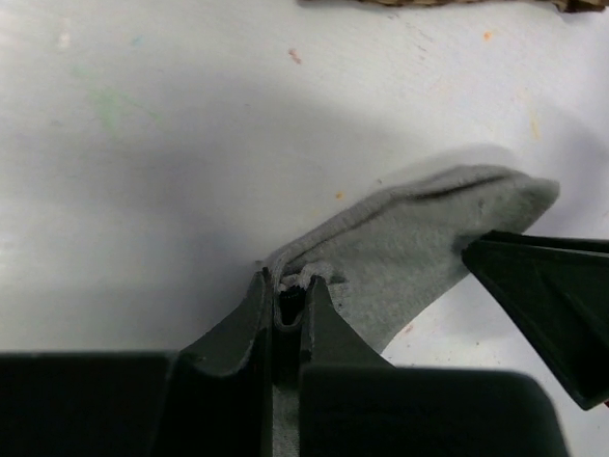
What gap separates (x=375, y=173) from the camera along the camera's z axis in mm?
176

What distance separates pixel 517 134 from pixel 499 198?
0.045m

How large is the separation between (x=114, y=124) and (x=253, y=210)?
0.174 feet

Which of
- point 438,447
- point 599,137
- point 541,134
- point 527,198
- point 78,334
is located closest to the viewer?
point 438,447

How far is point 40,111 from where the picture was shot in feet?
0.353

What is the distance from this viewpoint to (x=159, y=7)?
0.116 m

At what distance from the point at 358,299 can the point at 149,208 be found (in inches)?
3.84

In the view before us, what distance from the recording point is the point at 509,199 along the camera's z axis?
0.210 metres

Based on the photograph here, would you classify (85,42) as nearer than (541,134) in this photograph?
Yes

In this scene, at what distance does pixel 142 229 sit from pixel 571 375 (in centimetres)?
17.7

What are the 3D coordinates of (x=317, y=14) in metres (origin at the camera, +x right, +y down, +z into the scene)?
(0.005, -0.075, 0.143)

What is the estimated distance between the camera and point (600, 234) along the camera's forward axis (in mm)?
321

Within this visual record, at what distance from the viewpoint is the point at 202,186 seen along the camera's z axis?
13.6 centimetres

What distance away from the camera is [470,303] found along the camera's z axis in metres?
0.242

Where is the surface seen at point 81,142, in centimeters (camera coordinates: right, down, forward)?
(-6.2, -2.4, 11.4)

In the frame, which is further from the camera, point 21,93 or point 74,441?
point 21,93

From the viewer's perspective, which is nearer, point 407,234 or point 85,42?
point 85,42

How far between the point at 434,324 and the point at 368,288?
0.068 m

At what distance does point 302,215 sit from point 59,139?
8.5 cm

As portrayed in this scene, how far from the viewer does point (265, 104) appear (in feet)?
0.462

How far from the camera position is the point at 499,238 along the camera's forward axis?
0.205 metres

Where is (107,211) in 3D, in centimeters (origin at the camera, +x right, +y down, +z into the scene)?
(-5.9, -0.5, 12.2)

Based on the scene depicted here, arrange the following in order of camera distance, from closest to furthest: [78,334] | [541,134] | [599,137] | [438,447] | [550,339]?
[438,447] → [78,334] → [550,339] → [541,134] → [599,137]
